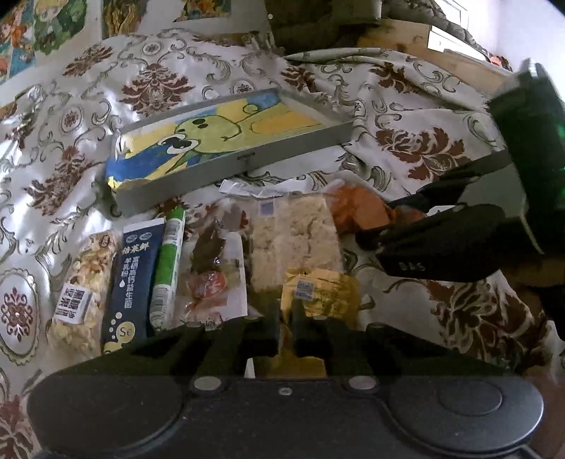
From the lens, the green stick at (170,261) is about 19.5 cm away.
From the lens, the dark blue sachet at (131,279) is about 17.8 cm away.
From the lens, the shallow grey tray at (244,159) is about 31.3 cm away.
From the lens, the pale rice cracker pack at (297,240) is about 22.5 cm away.
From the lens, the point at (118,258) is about 19.4 cm away.
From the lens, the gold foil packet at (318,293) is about 15.7 cm away.
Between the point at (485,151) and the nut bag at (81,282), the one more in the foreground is the nut bag at (81,282).
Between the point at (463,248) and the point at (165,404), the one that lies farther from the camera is the point at (463,248).
